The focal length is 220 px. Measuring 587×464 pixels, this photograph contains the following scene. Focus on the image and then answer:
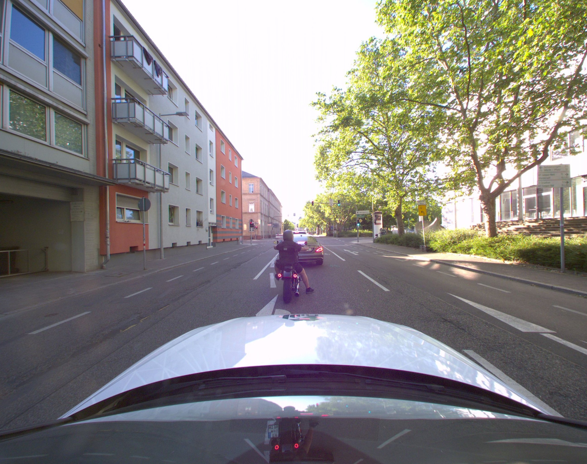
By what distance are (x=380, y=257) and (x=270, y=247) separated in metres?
13.6

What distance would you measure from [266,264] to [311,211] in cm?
6755

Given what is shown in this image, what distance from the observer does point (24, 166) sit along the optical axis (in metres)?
6.45

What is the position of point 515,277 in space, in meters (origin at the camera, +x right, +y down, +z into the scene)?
(6.90, 1.47, 6.96)

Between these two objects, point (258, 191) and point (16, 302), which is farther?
point (258, 191)

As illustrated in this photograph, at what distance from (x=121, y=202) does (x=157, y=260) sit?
143 inches

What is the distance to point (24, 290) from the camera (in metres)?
6.23

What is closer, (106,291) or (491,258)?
(106,291)

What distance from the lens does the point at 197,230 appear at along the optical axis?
59.1ft

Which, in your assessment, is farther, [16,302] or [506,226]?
[506,226]

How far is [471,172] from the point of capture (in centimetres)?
1381

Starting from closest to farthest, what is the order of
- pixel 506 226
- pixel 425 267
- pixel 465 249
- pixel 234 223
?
pixel 425 267 < pixel 465 249 < pixel 506 226 < pixel 234 223

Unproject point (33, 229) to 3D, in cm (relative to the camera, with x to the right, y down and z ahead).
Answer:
(-1092, -6, 909)

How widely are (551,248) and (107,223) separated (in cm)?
1759

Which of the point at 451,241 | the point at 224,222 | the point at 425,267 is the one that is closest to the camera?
the point at 425,267

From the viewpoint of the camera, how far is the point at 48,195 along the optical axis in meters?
8.08

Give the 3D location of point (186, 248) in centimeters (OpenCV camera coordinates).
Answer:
(-842, 129, 1657)

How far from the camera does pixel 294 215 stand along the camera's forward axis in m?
52.1

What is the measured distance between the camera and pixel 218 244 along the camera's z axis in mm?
22931

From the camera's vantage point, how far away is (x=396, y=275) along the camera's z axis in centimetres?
757

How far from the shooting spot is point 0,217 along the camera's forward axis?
9.12 m

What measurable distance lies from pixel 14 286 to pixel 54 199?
11.0 ft

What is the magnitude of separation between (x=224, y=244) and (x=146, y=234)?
12.9 meters
